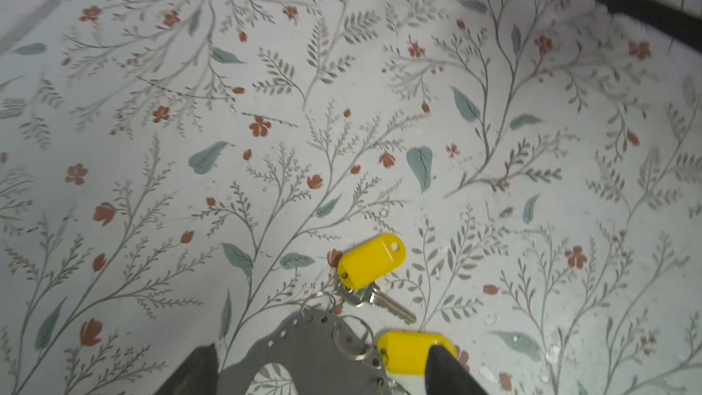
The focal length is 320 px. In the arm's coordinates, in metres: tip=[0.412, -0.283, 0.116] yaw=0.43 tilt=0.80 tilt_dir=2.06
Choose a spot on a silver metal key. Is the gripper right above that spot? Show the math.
Silver metal key: pixel (387, 303)
Spot straight below the gripper: (325, 331)
Error right in the image ~ 0.040 m
Error up in the image ~ 0.015 m
Image right, in the arm's axes = (cos(yaw), sin(yaw)) = (cos(0.43), sin(0.43)) = (0.909, 0.417)
Image up, in the arm's axes = (-sin(yaw), cos(yaw)) = (-0.417, 0.909)
Move = error right * image right + error up * image up = 0.040 * (0.909, 0.417) + 0.015 * (-0.417, 0.909) = (0.030, 0.030) m
New position = tip + move = (0.412, -0.283) + (0.030, 0.030) = (0.442, -0.253) m
Distance to move = sqrt(0.030**2 + 0.030**2) = 0.042 m
Lined up (within 0.02 m)? 0.042 >= 0.02, so no
